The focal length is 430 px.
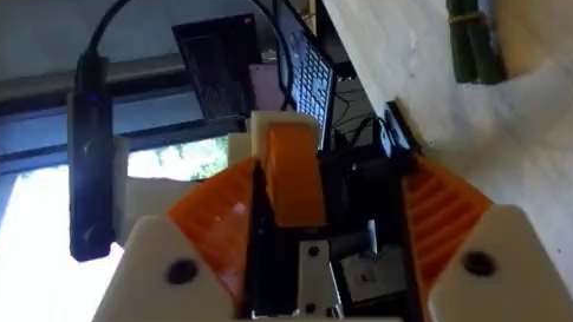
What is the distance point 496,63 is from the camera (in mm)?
282

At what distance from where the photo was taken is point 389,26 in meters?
0.486

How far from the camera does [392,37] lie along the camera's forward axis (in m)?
0.483

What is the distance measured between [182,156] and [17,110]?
1439 mm

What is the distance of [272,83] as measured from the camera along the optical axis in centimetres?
206.0

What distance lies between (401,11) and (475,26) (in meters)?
0.177

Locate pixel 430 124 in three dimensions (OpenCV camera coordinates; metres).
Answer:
(0.142, -0.036, 0.417)

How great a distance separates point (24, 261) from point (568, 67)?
3.486m

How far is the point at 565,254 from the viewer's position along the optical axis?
24.9 cm

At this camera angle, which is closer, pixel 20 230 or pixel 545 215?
pixel 545 215

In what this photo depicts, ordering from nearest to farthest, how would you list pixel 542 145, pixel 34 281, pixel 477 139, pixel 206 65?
pixel 542 145 → pixel 477 139 → pixel 206 65 → pixel 34 281

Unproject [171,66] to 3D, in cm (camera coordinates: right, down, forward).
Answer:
(-93.6, -78.0, 362.8)

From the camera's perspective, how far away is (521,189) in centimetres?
28.3

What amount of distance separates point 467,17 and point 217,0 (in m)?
3.370

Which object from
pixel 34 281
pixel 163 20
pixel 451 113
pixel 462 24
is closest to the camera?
pixel 462 24

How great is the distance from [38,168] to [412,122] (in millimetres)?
3693

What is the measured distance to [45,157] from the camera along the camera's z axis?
3568mm

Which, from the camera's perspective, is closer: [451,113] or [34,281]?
[451,113]

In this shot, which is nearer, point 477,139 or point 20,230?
point 477,139

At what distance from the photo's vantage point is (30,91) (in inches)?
148.77

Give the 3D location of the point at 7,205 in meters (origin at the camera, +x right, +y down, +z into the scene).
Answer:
(-2.001, 0.323, 3.276)

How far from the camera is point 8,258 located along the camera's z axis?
120.22 inches

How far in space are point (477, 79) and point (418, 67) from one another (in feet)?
0.456
